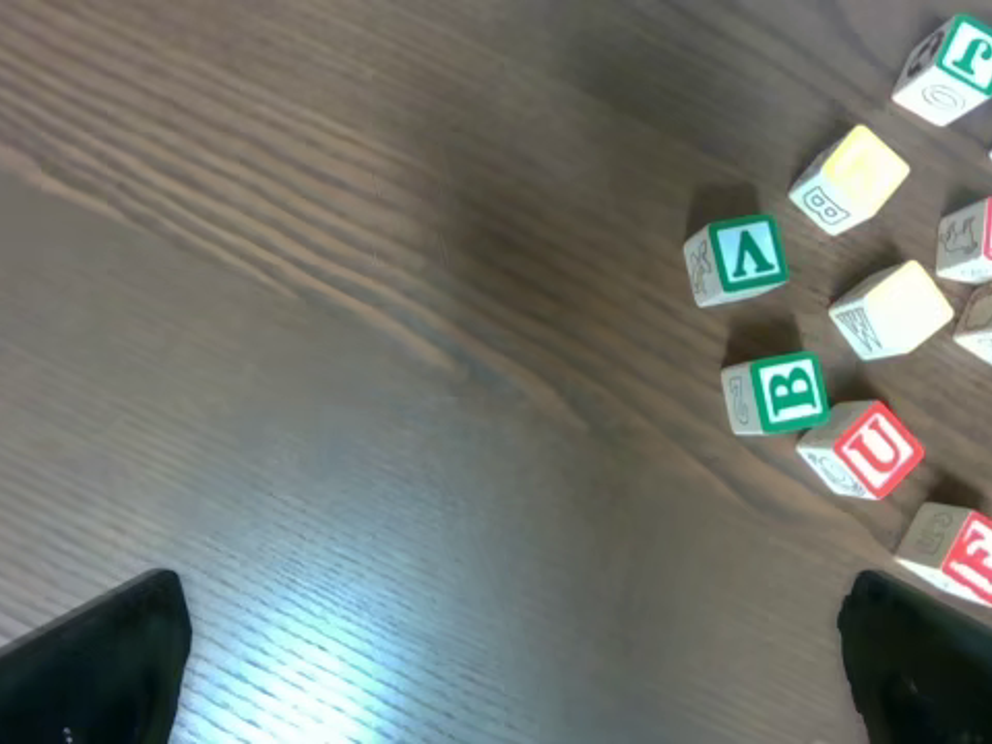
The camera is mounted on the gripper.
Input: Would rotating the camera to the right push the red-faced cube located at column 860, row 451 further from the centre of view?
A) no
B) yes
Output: A
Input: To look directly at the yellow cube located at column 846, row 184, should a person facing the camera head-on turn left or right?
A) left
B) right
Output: A
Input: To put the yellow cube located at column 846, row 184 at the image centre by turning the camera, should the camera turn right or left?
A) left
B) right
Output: B
